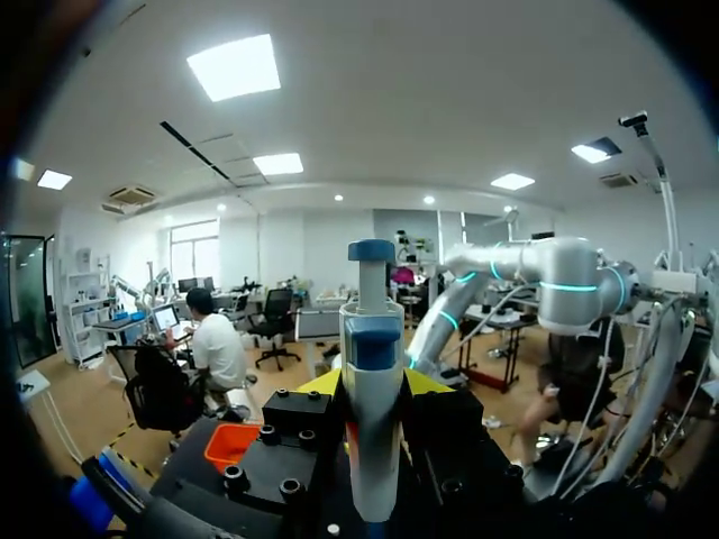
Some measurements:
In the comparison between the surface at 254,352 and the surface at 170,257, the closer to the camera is the surface at 254,352.
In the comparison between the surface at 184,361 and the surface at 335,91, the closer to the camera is the surface at 335,91.
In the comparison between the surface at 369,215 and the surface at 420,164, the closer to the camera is the surface at 420,164.
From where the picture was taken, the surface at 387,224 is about 547 centimeters away.
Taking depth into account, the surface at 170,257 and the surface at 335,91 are 569 centimeters apart.
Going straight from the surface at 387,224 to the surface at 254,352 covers 394 centimeters.
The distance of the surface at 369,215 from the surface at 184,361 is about 464 centimeters.
